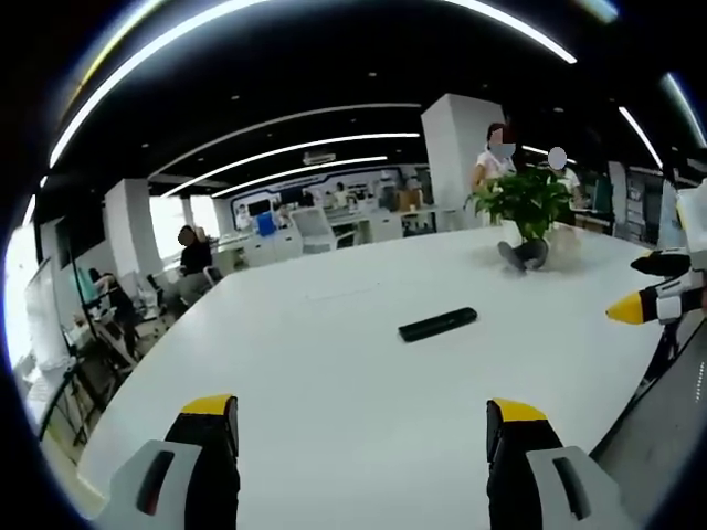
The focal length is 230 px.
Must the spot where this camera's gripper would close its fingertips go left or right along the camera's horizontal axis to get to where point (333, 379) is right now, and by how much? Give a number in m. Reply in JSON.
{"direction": "left", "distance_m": 0.045}

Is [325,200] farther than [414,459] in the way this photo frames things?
Yes

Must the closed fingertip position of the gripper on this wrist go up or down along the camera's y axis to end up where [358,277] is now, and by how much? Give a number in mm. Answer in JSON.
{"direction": "up", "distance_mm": 69}

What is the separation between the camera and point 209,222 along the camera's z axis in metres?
4.211

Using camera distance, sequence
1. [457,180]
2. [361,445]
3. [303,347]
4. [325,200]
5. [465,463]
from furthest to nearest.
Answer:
1. [325,200]
2. [457,180]
3. [303,347]
4. [361,445]
5. [465,463]

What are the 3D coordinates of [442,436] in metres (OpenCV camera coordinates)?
(0.082, 0.163, 0.201)

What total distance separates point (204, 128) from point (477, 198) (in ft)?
11.802

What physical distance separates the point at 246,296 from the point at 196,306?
239 mm

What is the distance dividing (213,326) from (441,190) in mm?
3499

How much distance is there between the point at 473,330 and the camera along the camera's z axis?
36.9 centimetres

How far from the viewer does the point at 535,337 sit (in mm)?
307

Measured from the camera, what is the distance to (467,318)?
0.396 meters

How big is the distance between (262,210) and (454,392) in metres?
5.167

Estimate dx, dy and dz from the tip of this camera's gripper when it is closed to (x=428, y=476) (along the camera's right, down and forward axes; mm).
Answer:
(61, 132, 35)

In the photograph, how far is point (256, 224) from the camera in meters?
3.201

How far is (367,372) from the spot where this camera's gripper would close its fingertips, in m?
0.212

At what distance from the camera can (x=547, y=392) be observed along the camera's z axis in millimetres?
204

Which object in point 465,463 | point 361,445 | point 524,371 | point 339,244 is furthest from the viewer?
point 339,244

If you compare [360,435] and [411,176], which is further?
[411,176]

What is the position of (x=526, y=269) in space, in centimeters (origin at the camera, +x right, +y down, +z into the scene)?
(46.6, -4.0, 56.2)

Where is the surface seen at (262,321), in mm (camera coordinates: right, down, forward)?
(-251, 92, 522)

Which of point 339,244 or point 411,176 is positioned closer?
point 339,244

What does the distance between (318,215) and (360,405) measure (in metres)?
1.938

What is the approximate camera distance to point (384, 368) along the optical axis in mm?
325

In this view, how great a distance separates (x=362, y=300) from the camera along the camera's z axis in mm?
552

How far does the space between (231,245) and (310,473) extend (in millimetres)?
2966

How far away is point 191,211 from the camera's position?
12.438 feet
